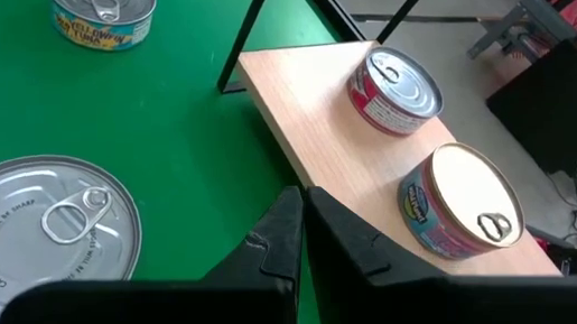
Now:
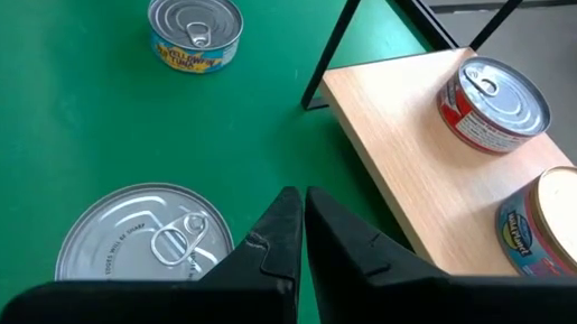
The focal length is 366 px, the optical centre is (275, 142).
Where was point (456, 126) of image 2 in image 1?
[364, 109]
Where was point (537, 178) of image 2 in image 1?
[431, 154]
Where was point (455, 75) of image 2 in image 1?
[363, 62]
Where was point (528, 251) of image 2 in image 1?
[424, 219]
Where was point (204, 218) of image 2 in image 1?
[107, 192]
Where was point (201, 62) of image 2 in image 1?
[108, 37]
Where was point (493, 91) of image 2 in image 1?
[396, 78]
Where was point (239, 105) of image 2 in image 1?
[151, 86]
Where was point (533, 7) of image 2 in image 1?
[431, 22]
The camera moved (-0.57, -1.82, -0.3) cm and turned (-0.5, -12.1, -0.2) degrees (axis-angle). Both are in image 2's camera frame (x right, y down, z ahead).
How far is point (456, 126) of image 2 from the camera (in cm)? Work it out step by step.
Same point in image 1: (364, 109)
Lens distortion: small
Without the rotation = (364, 109) rotated by (0.5, 12.1, 0.2) degrees = (452, 104)
Disparity in y = 104 - 126 = -22 px
Pixels from centre = 104 - 142 = -38 px
Depth = (focal length * move down - pixels from centre * move ahead) / disparity = (366 * (-1.82) - (-38) * (-0.3)) / (-22) = (-666.12 - 11.4) / (-22) = -677.52 / (-22) = 30.8 cm
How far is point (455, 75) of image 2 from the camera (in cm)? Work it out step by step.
Same point in image 1: (363, 62)
Lens distortion: small
Without the rotation = (363, 62) rotated by (0.5, 12.1, 0.2) degrees = (451, 53)
Disparity in y = 53 - 75 = -22 px
Pixels from centre = 53 - 142 = -89 px
Depth = (focal length * move down - pixels from centre * move ahead) / disparity = (366 * (-1.82) - (-89) * (-0.3)) / (-22) = (-666.12 - 26.7) / (-22) = -692.82 / (-22) = 31.5 cm
